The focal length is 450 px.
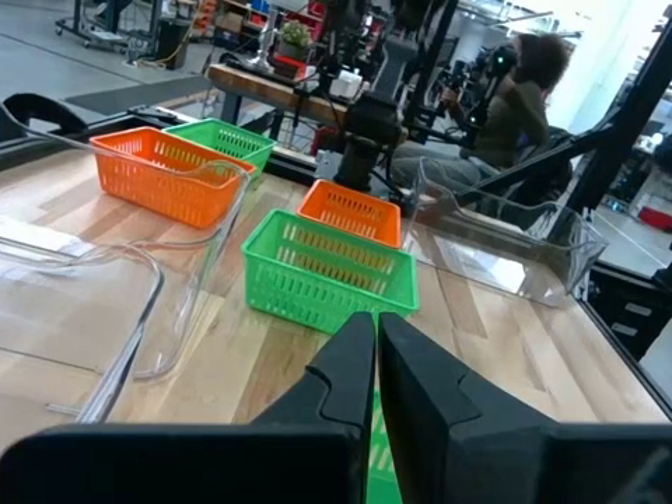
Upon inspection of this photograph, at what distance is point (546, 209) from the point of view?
30.54 inches

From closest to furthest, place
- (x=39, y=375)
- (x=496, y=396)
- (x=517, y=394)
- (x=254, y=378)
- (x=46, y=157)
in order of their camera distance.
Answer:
(x=496, y=396) < (x=39, y=375) < (x=254, y=378) < (x=517, y=394) < (x=46, y=157)

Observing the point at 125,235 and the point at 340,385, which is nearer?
the point at 340,385

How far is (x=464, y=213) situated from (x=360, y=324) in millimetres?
671

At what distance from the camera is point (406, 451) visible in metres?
0.079

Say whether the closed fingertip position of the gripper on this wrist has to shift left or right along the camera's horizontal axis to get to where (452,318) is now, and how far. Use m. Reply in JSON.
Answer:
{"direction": "right", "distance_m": 0.121}

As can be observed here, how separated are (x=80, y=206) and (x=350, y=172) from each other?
41.0 centimetres

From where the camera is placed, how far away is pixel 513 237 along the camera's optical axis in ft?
2.460

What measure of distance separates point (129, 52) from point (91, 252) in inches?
219.82

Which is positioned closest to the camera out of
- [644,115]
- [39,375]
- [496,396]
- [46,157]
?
[496,396]

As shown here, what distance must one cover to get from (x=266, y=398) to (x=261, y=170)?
456mm

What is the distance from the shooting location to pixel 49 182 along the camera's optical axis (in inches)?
19.39

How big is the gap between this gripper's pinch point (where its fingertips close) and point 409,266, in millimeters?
337

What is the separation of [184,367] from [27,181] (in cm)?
31.3

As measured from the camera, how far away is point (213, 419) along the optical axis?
0.955 feet

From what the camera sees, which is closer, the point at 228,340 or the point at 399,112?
the point at 228,340

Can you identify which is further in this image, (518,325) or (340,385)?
(518,325)

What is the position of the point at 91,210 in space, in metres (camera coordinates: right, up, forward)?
(-0.254, 0.043, 0.471)

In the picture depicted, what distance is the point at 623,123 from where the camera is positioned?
694mm

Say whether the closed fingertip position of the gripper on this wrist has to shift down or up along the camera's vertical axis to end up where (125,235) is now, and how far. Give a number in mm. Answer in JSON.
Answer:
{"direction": "up", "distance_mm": 36}

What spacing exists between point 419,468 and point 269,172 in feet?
2.371

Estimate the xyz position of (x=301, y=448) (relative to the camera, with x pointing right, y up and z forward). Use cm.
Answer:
(-0.3, -1.5, 3.4)

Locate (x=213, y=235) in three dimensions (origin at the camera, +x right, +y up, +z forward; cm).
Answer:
(-13.3, 1.7, 49.4)

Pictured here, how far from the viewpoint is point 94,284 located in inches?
14.62

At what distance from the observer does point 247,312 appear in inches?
15.79

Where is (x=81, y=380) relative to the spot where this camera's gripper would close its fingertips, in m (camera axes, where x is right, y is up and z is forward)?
(-0.173, -0.062, 0.178)

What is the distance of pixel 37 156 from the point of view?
53.4 centimetres
